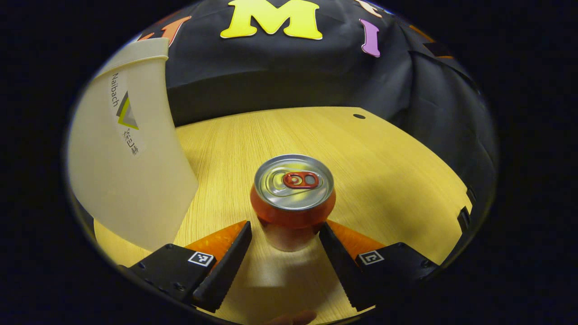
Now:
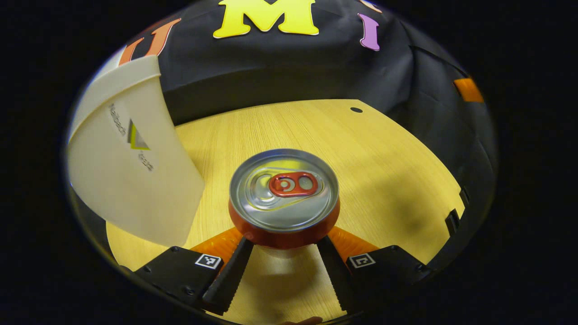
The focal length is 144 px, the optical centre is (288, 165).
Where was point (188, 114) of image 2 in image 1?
[188, 116]
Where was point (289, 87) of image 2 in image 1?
[292, 92]
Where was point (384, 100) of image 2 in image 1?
[386, 107]
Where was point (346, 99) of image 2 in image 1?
[348, 106]
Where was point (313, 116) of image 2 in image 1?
[316, 121]
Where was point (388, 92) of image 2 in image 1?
[389, 99]
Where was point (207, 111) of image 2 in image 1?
[208, 113]
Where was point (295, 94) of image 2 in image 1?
[298, 99]
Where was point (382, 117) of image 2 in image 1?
[385, 123]
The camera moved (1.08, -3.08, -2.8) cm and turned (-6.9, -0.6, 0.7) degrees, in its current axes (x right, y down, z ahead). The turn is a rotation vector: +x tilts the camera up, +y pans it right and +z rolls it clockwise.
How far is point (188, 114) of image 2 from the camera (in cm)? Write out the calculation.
Same point in image 1: (188, 116)
Lens distortion: too large to triangulate
Depth ≈ 35.6 cm
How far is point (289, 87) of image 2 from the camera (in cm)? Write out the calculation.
Same point in image 1: (292, 92)
Lens distortion: too large to triangulate
Depth ≈ 41.4 cm
